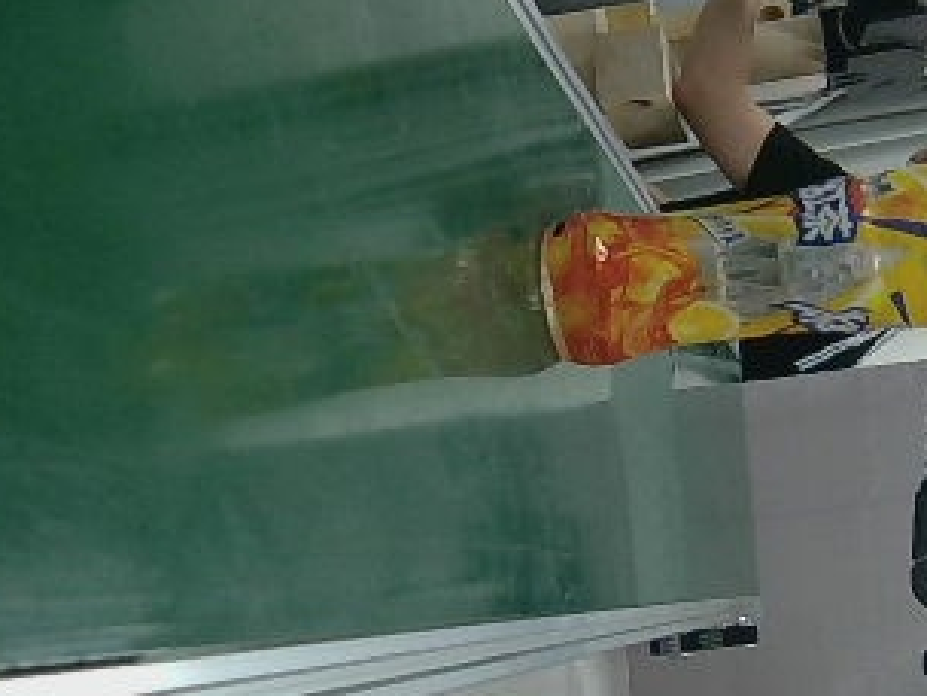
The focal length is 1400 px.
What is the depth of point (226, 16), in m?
0.297
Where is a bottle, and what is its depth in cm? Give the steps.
Position in the image: (916, 244)
Edges: (807, 190), (826, 335)
Apparent size = sqrt((826 - 807)^2 + (335 - 190)^2) = 146 px
Actual size ≈ 6.2 cm
Depth = focal length * actual size / apparent size = 1400 * 6.2 / 146 = 59.5 cm
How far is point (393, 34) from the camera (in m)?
0.418
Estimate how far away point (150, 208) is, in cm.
25.5
